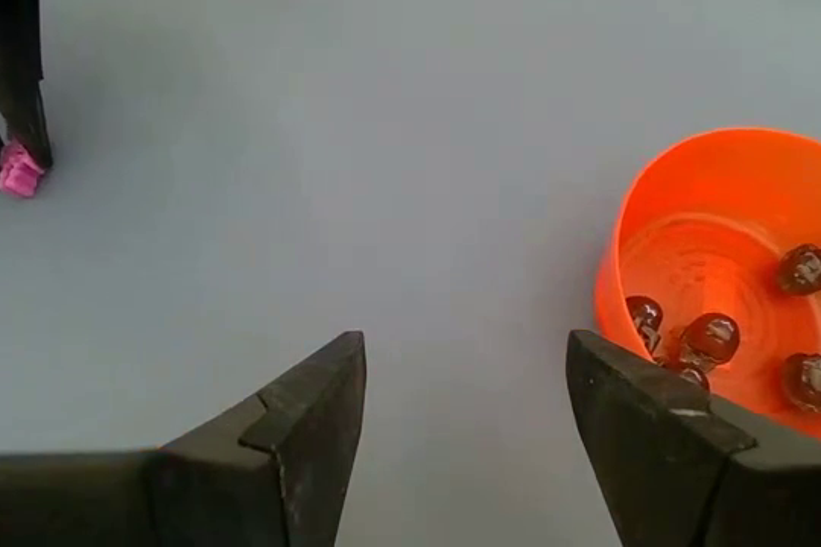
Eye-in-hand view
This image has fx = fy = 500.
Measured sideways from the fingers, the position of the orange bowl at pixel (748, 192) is 12cm right.
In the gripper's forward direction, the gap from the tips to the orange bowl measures 10cm.
